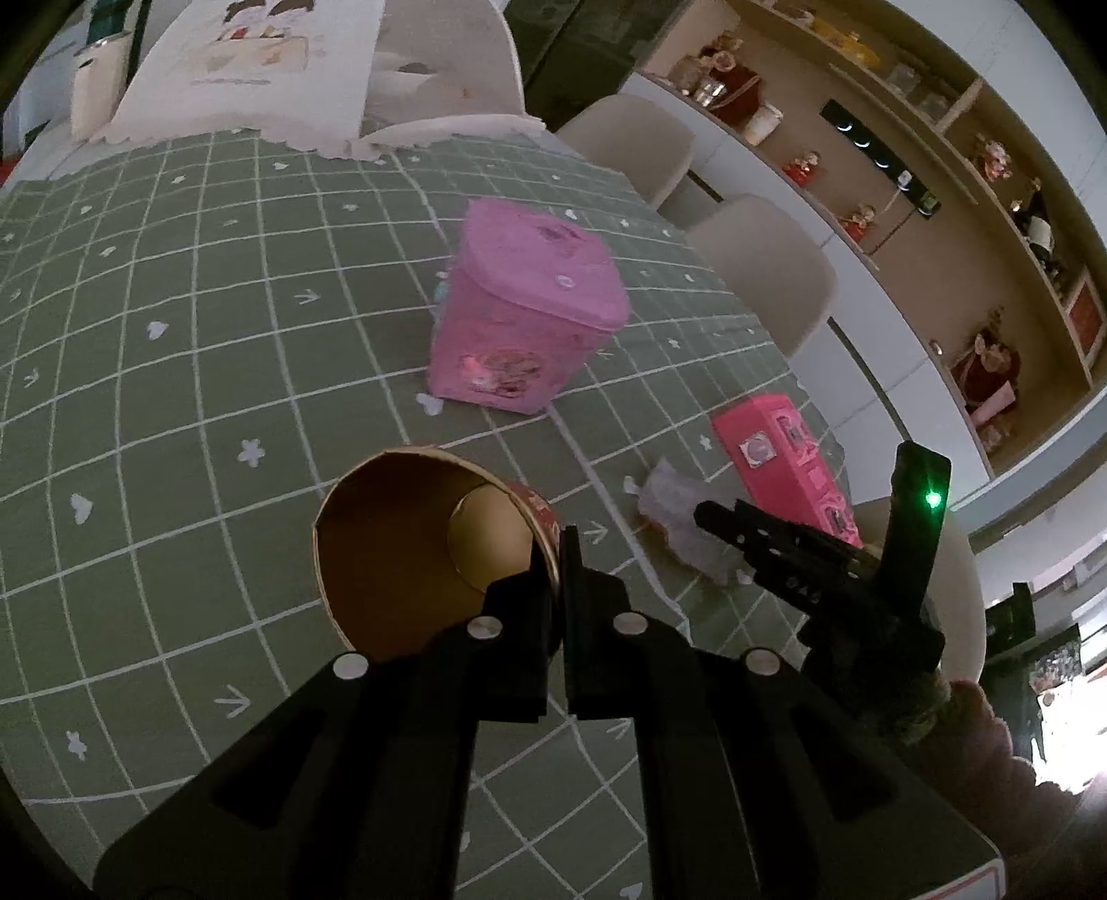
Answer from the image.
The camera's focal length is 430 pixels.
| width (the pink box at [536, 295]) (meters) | 0.072 |
